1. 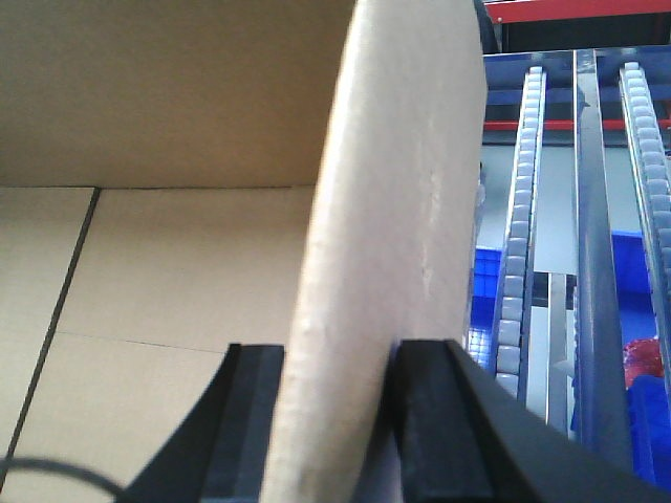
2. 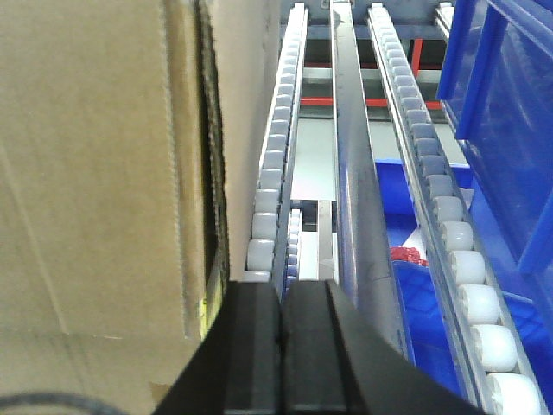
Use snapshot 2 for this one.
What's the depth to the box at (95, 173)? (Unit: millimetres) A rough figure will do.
127 mm or so.
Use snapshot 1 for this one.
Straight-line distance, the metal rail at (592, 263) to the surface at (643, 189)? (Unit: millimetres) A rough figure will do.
They're about 212 mm apart.
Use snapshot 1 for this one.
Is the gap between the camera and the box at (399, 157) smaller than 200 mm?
yes
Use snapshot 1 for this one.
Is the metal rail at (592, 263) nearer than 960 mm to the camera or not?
yes
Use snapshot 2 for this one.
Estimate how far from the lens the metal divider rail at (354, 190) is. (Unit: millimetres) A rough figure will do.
Estimated at 388 mm.
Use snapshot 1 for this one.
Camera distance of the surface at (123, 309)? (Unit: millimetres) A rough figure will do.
Maybe 380 mm.
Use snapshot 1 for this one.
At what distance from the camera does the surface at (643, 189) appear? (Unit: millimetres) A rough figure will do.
It's roughly 718 mm from the lens.
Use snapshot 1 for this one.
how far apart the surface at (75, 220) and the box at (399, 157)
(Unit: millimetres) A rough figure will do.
It comes to 383 mm.
